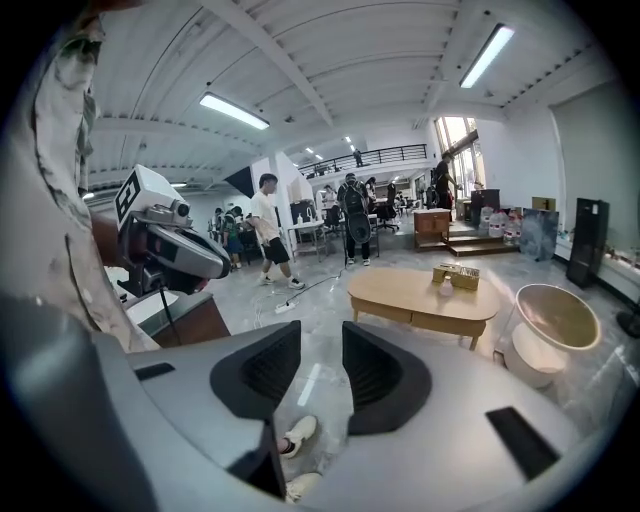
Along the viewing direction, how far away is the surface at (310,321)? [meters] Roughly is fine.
approx. 1.5 metres

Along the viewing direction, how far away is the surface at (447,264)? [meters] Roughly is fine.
approx. 0.9 metres

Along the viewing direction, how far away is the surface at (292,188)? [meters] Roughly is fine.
approx. 4.9 metres

